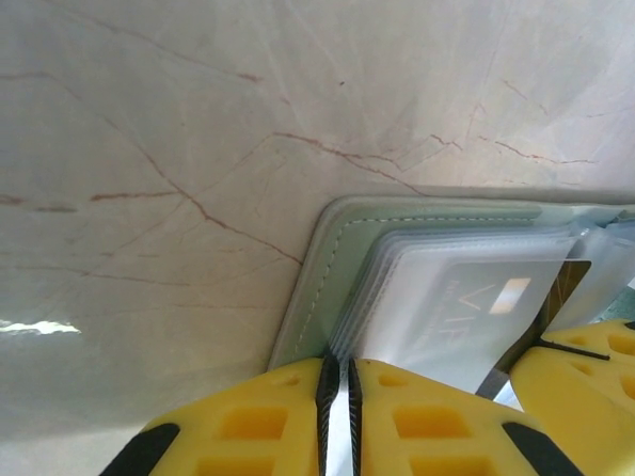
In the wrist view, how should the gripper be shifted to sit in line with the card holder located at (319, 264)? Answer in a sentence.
I'd say 0.4cm to the left and 3.4cm up.
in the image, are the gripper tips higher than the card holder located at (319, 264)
No.
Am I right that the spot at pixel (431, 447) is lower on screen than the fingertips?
Yes.
